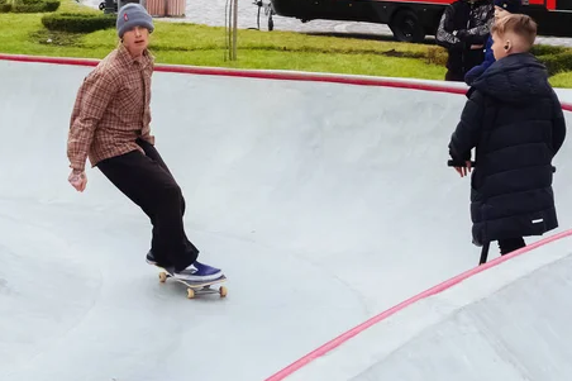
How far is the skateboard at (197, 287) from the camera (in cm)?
674.6
